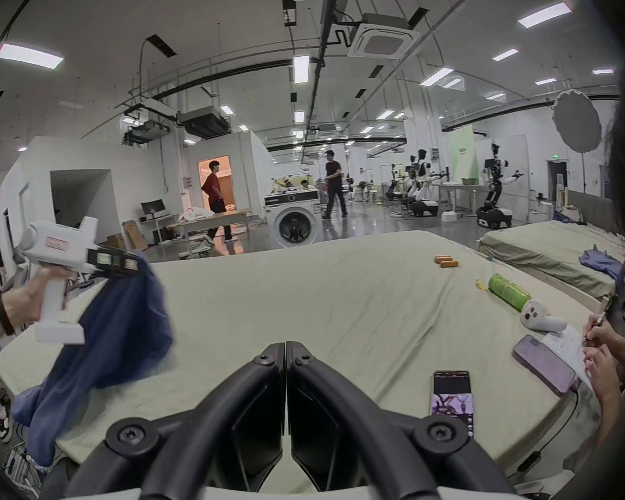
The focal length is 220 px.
1. How far does the camera sit from the spot at 231,180 (inches)? Number only.
267.2
2. How far away from the viewer does the spot at 318,320 sit (inches)? Number only.
21.0
3. i need the depth for the spot at 270,267
(Unit: inches) Number only.
36.6
4. Camera-to-spot at 147,238 range (inches)? Number only.
202.8
